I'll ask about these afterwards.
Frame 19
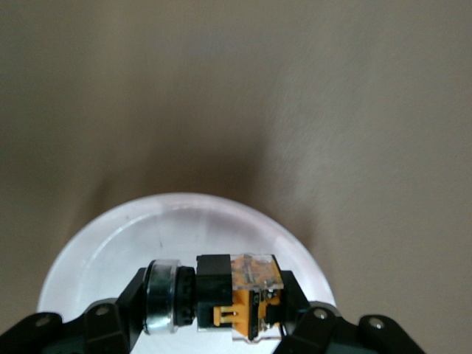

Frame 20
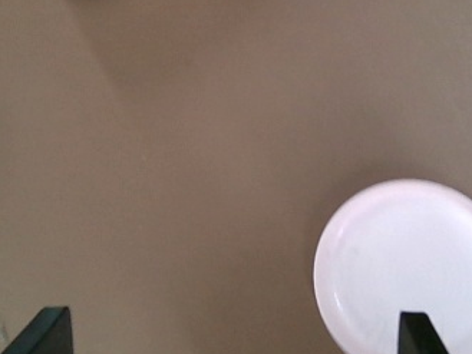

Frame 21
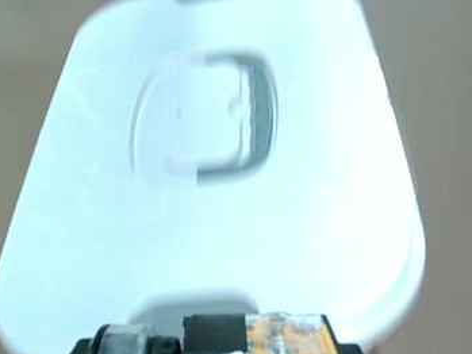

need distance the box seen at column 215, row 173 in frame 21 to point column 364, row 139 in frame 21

3.4 inches

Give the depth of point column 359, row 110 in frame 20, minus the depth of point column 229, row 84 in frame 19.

14.5 inches

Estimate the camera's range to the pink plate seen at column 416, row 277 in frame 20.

20.4 inches

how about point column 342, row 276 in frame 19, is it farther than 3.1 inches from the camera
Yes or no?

Yes

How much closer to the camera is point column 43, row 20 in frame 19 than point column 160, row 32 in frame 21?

9.3 inches

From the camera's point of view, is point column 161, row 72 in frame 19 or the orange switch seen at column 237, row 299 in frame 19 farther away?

Point column 161, row 72 in frame 19

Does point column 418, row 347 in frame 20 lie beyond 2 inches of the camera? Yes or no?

Yes

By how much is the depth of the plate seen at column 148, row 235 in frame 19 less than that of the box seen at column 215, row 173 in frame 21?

4.5 inches

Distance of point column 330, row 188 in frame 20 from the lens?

21.9 inches

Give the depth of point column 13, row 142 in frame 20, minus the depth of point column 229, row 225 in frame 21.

17.7 inches

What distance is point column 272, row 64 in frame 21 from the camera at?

14.2 inches

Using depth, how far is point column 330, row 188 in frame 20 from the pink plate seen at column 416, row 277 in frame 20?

4.6 inches

